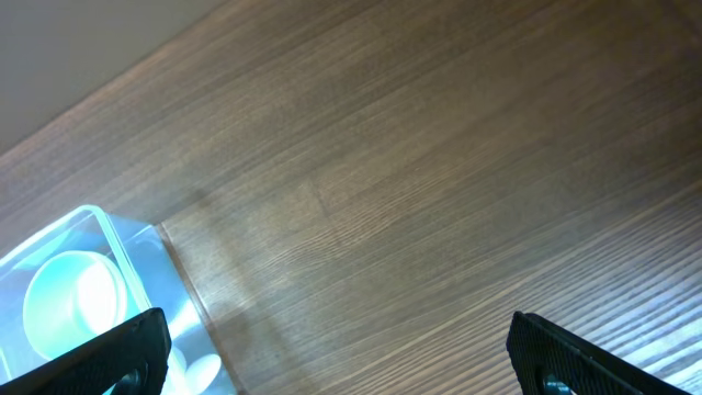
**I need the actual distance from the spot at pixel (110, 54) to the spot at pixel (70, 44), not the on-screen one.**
44 millimeters

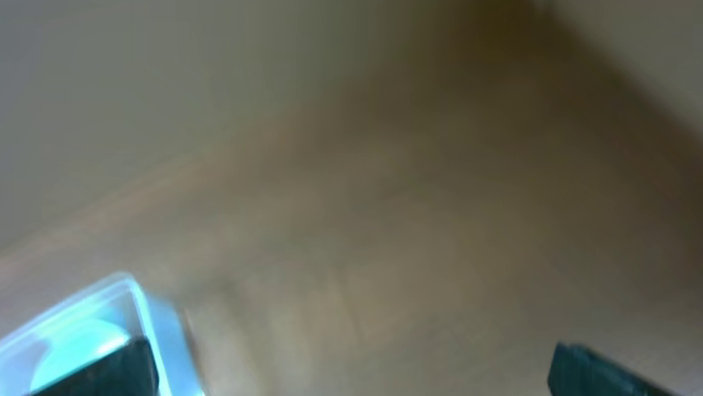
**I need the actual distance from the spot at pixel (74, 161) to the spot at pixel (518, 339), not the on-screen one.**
613 millimeters

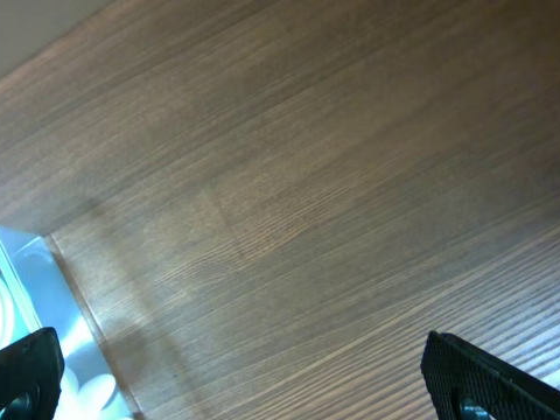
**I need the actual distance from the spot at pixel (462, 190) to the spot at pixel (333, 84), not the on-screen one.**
179 millimeters

